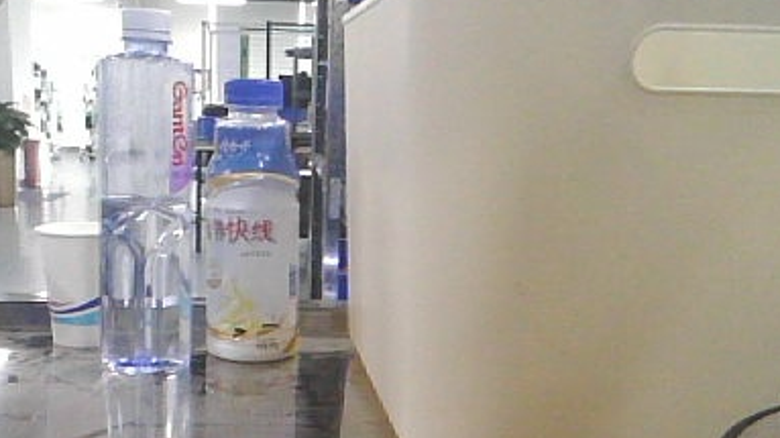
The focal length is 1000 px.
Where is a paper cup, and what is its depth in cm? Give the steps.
Position in the image: (70, 241)
Edge pixels: (67, 223), (67, 345)
Apparent span = 345 - 223 = 122 px
Physical span ≈ 8.5 cm
Distance from the camera = focal length × physical span / apparent span = 1000 × 8.5 / 122 = 69.7 cm
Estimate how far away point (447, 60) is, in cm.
41.0
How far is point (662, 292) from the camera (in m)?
0.424
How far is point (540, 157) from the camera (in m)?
0.408
